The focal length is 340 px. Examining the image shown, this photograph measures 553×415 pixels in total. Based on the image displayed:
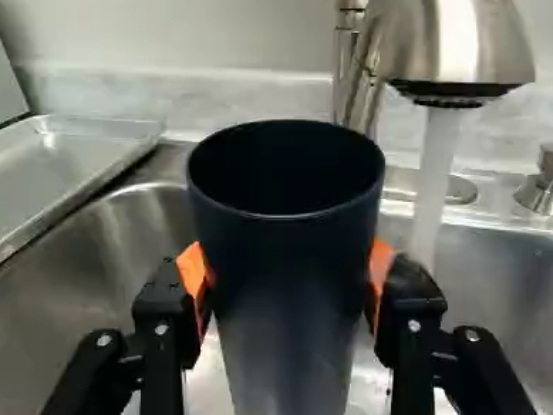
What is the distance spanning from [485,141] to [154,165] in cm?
40.0

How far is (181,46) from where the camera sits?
45.1cm

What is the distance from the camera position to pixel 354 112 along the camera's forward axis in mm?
301

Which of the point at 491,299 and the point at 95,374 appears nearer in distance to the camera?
the point at 95,374

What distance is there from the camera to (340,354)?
15.0 centimetres

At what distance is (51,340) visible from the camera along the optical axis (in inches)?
13.54

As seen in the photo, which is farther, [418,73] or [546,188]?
[546,188]

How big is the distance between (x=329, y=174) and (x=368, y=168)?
0.089 ft

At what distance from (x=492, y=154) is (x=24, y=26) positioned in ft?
2.223

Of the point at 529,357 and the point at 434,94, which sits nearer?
the point at 434,94

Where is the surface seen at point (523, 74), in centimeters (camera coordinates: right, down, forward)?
(7.7, -4.2, 10.1)

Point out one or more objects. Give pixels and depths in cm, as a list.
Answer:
- dark cup (292, 310): 12.2 cm

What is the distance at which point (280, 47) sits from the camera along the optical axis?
418 millimetres

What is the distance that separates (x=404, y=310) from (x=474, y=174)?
12.18 inches

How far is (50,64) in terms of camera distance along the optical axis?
504mm

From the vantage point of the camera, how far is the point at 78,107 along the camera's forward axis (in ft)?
1.709

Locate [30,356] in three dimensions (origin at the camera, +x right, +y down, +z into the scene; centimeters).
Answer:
(-22.6, 13.6, 32.5)

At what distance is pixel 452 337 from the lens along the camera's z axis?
12.4 centimetres
